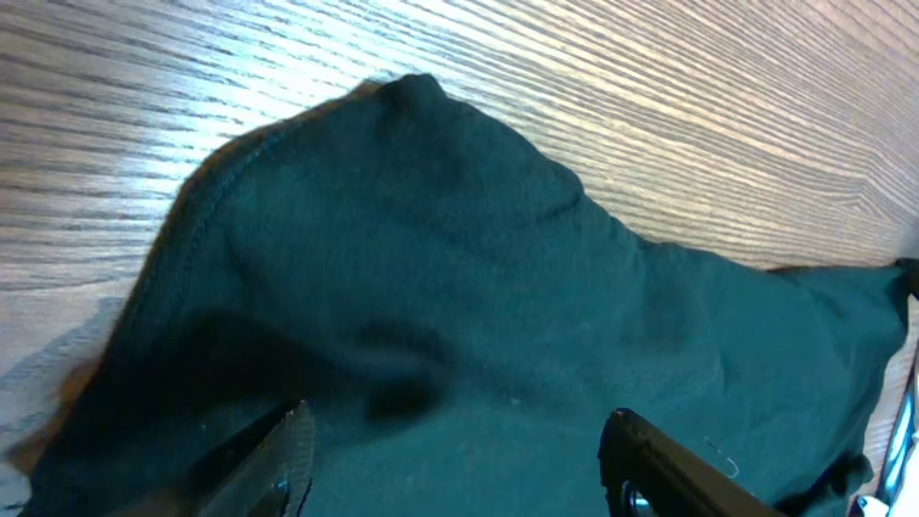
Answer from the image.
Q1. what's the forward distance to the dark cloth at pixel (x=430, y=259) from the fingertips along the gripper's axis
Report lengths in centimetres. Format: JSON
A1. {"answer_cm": 5.8}

